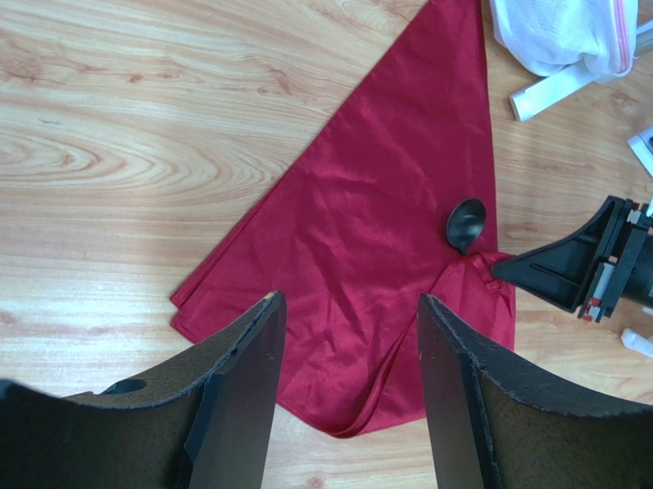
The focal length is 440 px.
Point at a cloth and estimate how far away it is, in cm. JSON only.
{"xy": [339, 243], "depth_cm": 39.7}
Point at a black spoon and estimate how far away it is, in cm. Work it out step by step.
Location: (466, 221)
Opposite edges: (451, 244), (481, 201)
Apparent size = √((481 - 451)² + (244 - 201)²) = 52 px
Actual size ≈ 5.3 cm
Distance from the camera = focal length · actual size / apparent size = 440 · 5.3 / 52 = 44.8 cm
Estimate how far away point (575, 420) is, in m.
0.044
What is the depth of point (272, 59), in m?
0.374
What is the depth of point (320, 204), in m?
0.389
